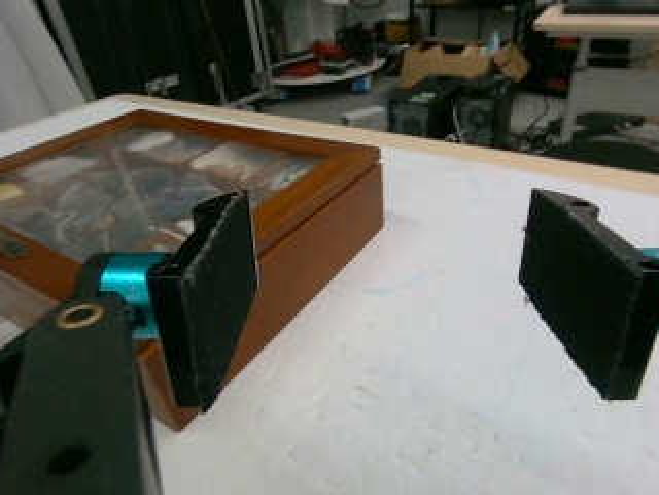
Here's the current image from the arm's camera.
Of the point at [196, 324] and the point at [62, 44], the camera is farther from the point at [62, 44].
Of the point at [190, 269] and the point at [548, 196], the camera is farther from the point at [548, 196].
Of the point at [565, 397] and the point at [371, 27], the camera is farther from the point at [371, 27].
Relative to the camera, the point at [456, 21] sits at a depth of 3075 mm.
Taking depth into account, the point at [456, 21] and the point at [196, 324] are 3515 mm apart.
